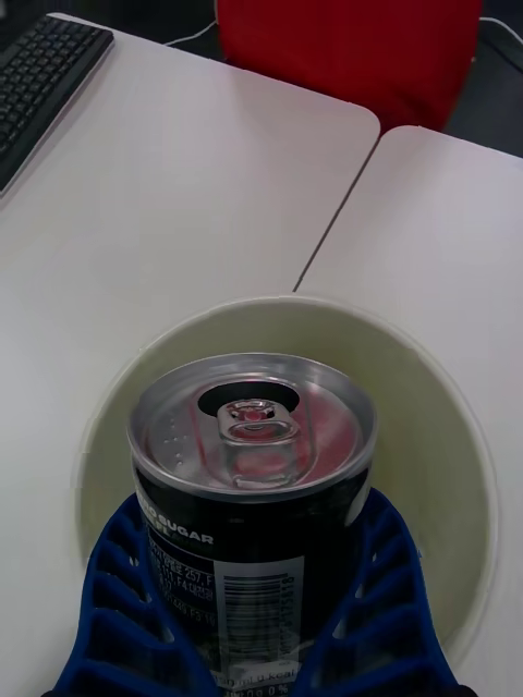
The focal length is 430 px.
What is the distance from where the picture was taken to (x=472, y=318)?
459 millimetres

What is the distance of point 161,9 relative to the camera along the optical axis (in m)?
1.873

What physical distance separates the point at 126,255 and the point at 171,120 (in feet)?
0.728

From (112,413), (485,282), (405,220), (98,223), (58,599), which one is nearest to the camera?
(112,413)

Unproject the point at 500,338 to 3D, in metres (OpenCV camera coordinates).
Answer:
(0.254, -0.013, 0.449)

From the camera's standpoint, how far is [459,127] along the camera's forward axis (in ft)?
5.052

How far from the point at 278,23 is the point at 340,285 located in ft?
1.139

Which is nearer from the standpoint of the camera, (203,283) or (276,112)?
(203,283)

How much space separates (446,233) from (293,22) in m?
0.321

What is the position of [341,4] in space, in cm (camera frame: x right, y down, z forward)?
(9.3, -39.5, 48.4)

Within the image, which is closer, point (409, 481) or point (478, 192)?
point (409, 481)

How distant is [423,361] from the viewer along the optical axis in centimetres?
21.8

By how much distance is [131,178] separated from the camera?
56.8 centimetres

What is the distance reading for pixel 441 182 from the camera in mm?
520

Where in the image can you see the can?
(254, 480)

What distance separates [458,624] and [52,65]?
81.3cm

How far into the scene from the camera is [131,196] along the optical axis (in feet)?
1.829

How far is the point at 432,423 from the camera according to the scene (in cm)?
23.2
